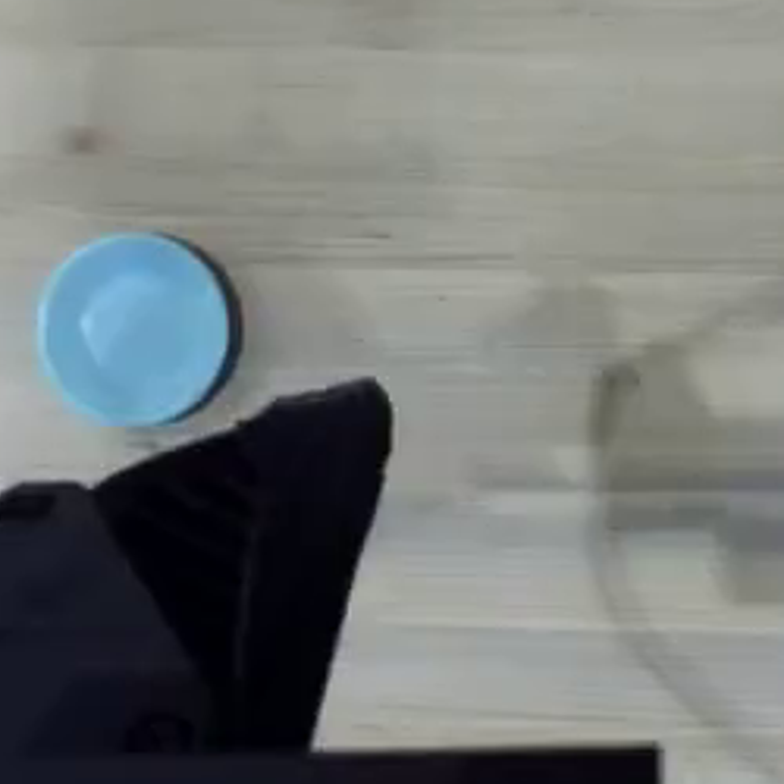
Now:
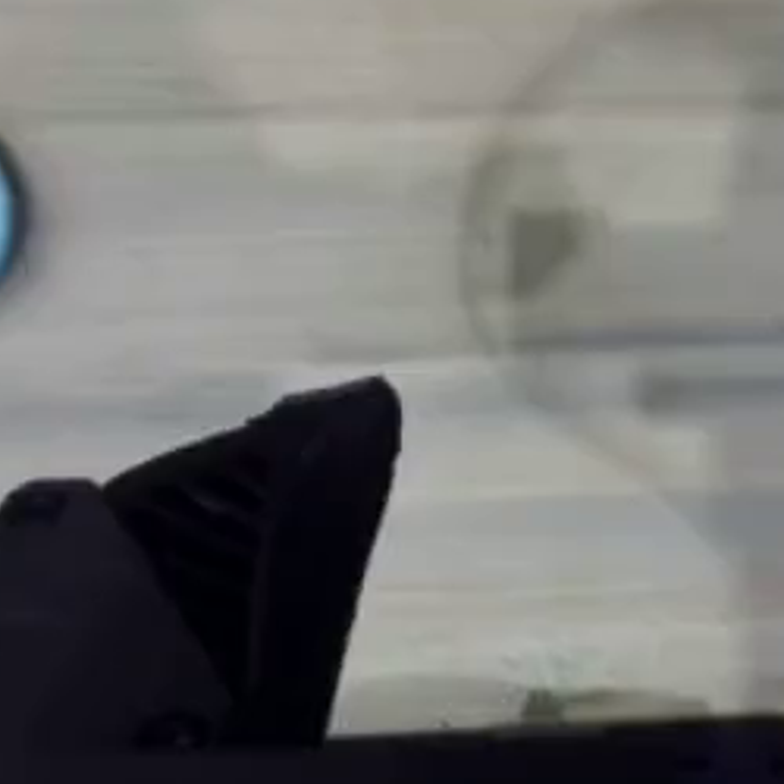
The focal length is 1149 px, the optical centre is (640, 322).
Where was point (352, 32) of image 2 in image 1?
[530, 197]
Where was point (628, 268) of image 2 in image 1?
[763, 413]
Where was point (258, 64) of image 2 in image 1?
[448, 221]
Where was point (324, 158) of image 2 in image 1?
[497, 303]
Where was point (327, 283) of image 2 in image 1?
[489, 415]
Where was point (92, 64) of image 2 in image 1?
[310, 217]
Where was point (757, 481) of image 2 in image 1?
out of view
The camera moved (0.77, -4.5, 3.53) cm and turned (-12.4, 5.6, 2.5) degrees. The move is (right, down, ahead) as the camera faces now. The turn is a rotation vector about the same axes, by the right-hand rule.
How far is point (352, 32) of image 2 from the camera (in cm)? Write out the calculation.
Match in image 1: (530, 197)
Lens distortion: small
Without the rotation = (530, 197) rotated by (12.4, -5.6, -2.5) degrees = (395, -61)
Shift in y = -61 - 32 = -93 px
Pixels from centre = -61 - 322 = -383 px
Depth = (focal length · move down - pixels from centre · move ahead) / shift = (1149 · (-4.5) - (-383) · 3.53) / (-93) = (-5170.5 - (-1351.99)) / (-93) = -3818.51 / (-93) = 41.1 cm
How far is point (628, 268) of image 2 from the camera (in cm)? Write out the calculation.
Match in image 1: (763, 413)
Lens distortion: small
Without the rotation = (763, 413) rotated by (12.4, -5.6, -2.5) degrees = (649, 160)
Shift in y = 160 - 268 = -108 px
Pixels from centre = 160 - 322 = -162 px
Depth = (focal length · move down - pixels from centre · move ahead) / shift = (1149 · (-4.5) - (-162) · 3.53) / (-108) = (-5170.5 - (-571.86)) / (-108) = -4598.64 / (-108) = 42.6 cm
